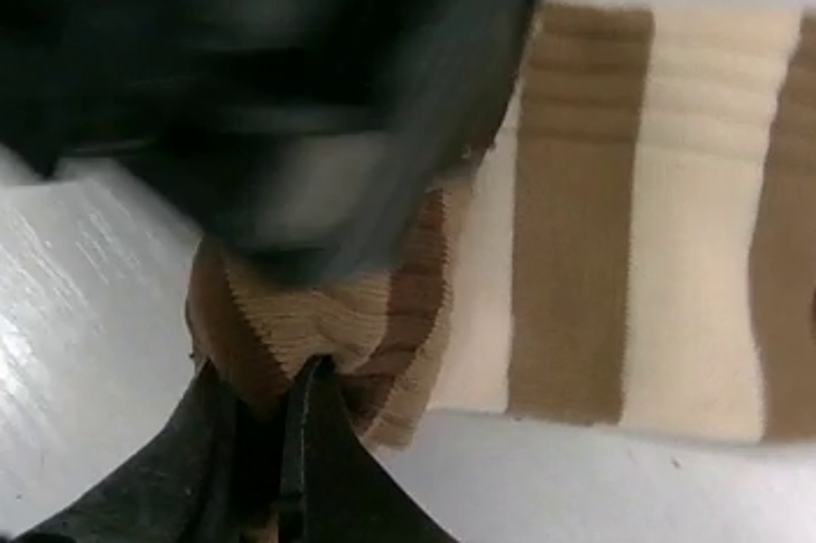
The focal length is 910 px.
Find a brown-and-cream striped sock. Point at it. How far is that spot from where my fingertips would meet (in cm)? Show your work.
Where the fingertips would meet: pixel (271, 378), depth ≈ 14.9 cm
Brown-and-cream striped sock: pixel (736, 223), depth ≈ 16.7 cm
Ahead = object depth − fingertip depth = 16.7 − 14.9 = 1.8 cm
Right of the fingertips ≈ 8.5 cm
Down from the fingertips ≈ -2.6 cm
Straight-line distance = √(ahead² + right² + down²) = √(1.8² + 8.5² + (-2.6)²) = 9.1 cm
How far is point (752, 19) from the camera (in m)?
0.17
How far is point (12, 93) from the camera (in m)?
0.07
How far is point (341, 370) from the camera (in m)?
0.14
